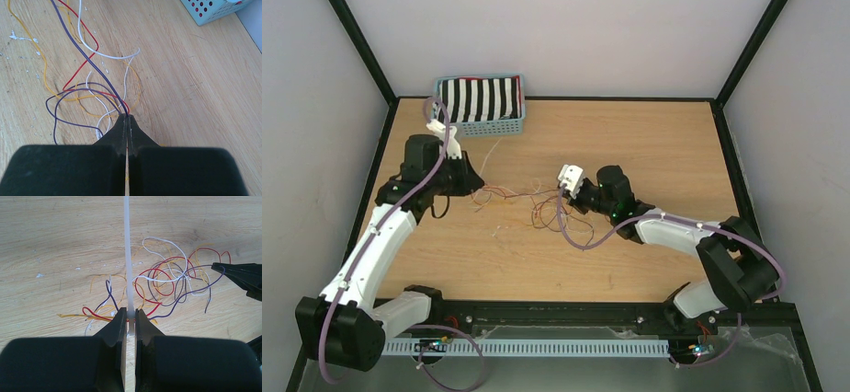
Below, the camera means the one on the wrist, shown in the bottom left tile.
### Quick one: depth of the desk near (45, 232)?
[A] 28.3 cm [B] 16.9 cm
A

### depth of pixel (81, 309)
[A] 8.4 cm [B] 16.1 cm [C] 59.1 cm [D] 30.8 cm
D

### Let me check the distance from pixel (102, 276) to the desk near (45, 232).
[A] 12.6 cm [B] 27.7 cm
A

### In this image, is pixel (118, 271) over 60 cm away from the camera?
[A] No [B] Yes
A

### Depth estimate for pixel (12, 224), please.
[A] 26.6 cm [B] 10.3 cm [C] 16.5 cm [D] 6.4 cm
A

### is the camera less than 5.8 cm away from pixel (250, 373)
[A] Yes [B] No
A

